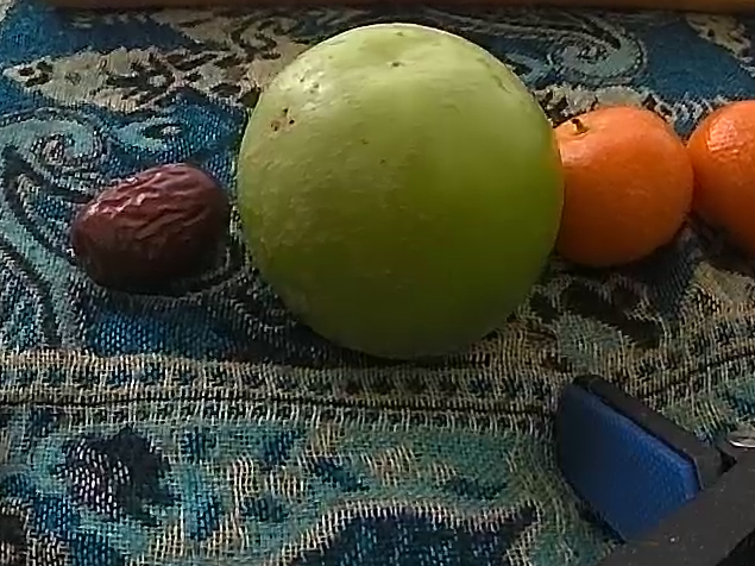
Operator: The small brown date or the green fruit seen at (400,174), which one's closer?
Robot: The green fruit
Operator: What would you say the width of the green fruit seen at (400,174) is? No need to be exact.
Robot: About 5 cm
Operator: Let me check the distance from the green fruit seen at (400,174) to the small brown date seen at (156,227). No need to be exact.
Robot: About 5 cm
